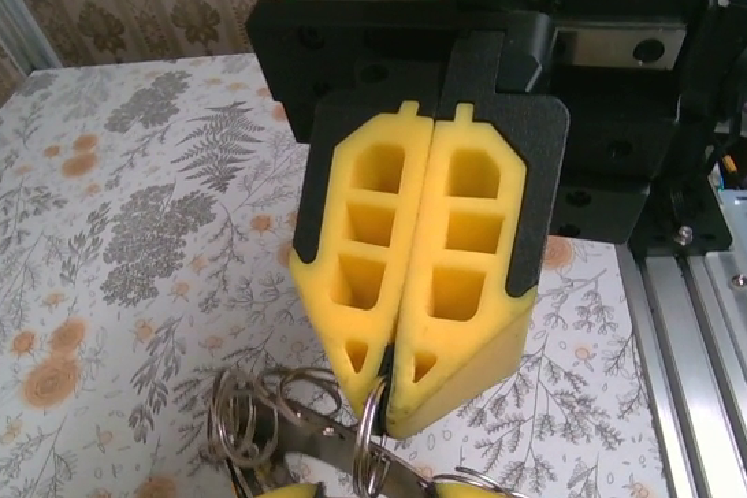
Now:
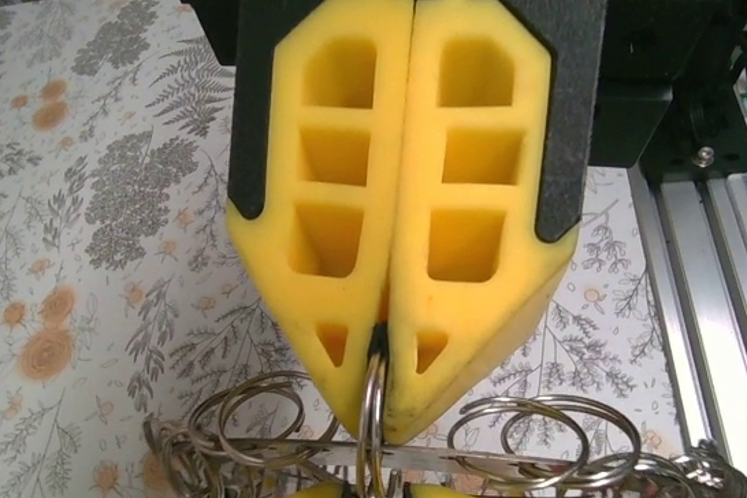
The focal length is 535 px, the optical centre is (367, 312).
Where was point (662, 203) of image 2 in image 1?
[647, 274]
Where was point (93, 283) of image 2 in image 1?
[105, 318]
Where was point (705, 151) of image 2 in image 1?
[684, 230]
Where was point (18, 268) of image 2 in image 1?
[32, 300]
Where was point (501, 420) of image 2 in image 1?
[494, 467]
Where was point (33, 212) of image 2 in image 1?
[53, 250]
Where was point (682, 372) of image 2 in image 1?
[667, 429]
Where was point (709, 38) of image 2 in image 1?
[685, 134]
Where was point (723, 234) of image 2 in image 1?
[702, 305]
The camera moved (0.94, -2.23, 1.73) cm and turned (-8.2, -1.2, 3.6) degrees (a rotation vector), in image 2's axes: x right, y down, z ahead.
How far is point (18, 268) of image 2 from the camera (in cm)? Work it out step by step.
Match in image 1: (32, 300)
Lens distortion: small
With the camera's turn undone = (32, 300) rotated by (8.2, 1.2, -3.6) degrees = (41, 244)
Parallax in y = 244 - 268 = -24 px
Pixels from centre = 244 - 312 = -68 px
Depth = (focal length * move down - pixels from centre * move ahead) / parallax = (535 * (-2.23) - (-68) * 1.73) / (-24) = (-1193.05 - (-117.64)) / (-24) = -1075.41 / (-24) = 44.8 cm
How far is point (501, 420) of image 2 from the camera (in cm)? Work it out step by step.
Match in image 1: (494, 467)
Lens distortion: small
With the camera's turn undone = (494, 467) rotated by (8.2, 1.2, -3.6) degrees = (509, 379)
Parallax in y = 379 - 420 = -41 px
Pixels from centre = 379 - 312 = 67 px
Depth = (focal length * move down - pixels from centre * move ahead) / parallax = (535 * (-2.23) - 67 * 1.73) / (-41) = (-1193.05 - 115.91) / (-41) = -1308.96 / (-41) = 31.9 cm
